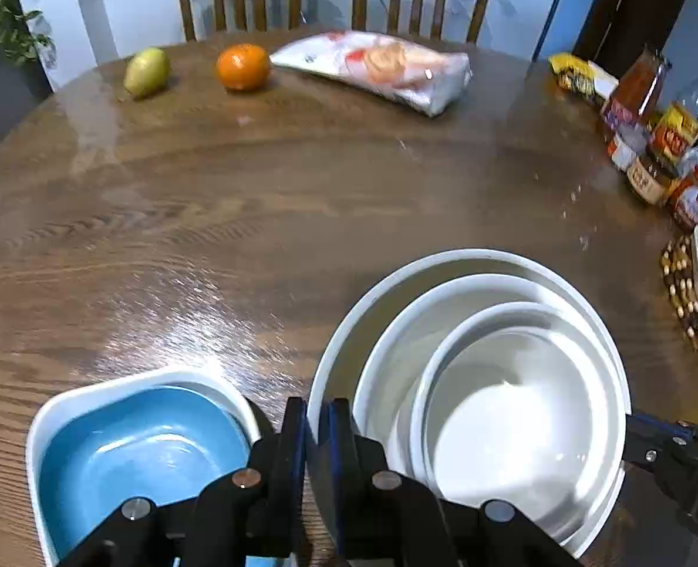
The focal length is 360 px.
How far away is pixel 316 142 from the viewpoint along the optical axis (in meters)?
0.32

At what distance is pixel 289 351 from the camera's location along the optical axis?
210 millimetres

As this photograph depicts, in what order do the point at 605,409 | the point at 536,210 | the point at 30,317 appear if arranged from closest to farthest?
the point at 605,409, the point at 30,317, the point at 536,210

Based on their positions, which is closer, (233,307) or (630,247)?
(233,307)

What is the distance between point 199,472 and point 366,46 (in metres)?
0.45

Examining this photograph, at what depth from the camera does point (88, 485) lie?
0.14 m

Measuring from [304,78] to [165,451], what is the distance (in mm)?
408

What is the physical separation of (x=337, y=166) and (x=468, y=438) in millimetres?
243

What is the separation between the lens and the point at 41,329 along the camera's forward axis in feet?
0.64

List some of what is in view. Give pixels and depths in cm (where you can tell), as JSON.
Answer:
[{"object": "snack bag", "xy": [378, 70], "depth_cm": 33.4}, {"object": "blue dish", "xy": [138, 463], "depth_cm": 15.3}, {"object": "round wooden table", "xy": [208, 228], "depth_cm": 25.3}, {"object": "white rectangular dish", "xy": [55, 411], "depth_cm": 14.1}, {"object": "beaded mat", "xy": [686, 299]}, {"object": "pear", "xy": [147, 70], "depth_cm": 32.4}]

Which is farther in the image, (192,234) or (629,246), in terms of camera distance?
(629,246)

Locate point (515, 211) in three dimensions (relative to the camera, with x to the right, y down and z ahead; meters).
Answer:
(0.150, -0.067, 0.298)

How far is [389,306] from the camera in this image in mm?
127

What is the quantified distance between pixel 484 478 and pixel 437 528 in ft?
0.25

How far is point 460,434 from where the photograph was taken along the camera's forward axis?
0.403 feet

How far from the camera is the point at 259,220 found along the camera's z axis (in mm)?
260

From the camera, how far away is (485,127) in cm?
36.8

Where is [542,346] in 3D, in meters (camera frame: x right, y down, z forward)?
(0.079, 0.024, 0.129)
